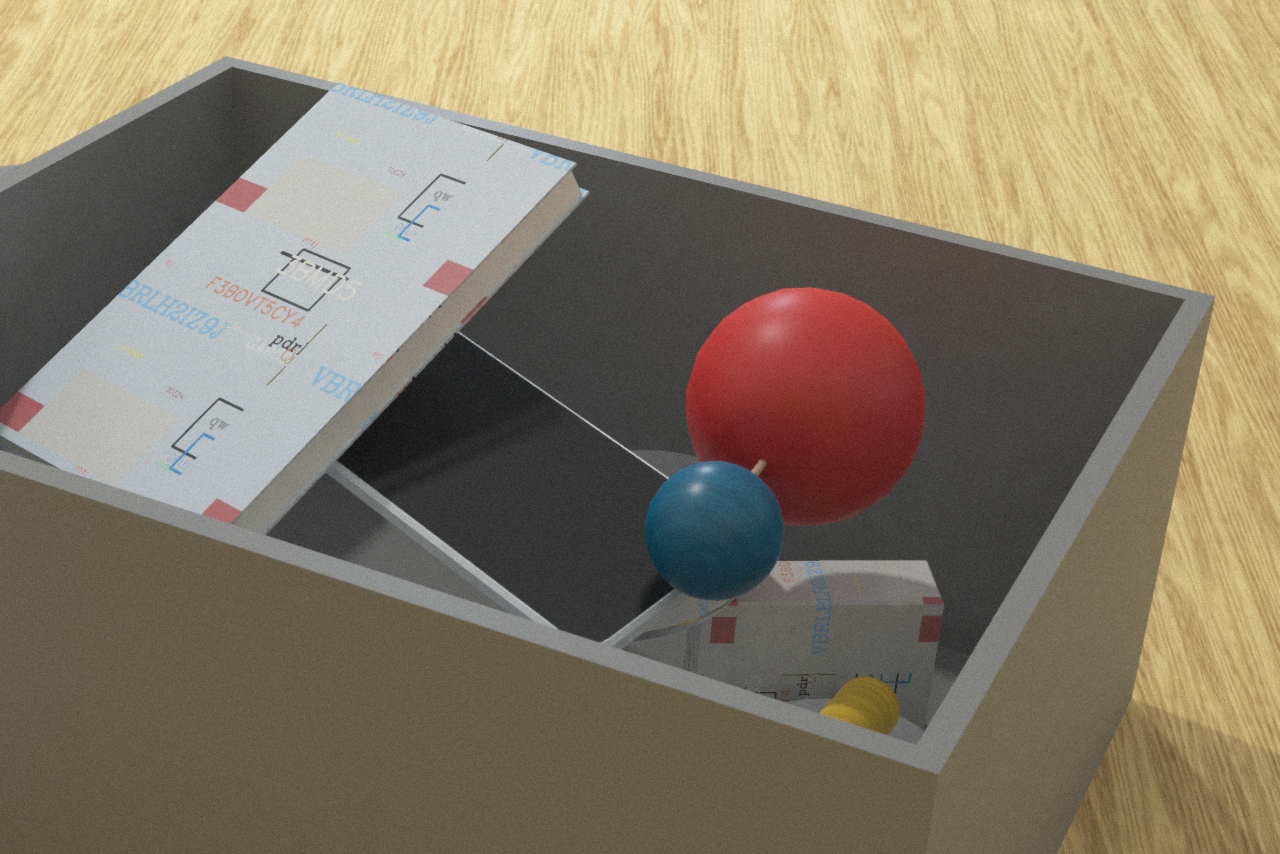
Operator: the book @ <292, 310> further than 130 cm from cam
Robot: No
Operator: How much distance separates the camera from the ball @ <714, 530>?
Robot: The ball @ <714, 530> sits about 69.4 cm away.
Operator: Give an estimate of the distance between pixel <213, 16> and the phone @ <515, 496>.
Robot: I'd say 78.6 cm.
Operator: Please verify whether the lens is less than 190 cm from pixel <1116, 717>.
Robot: Yes
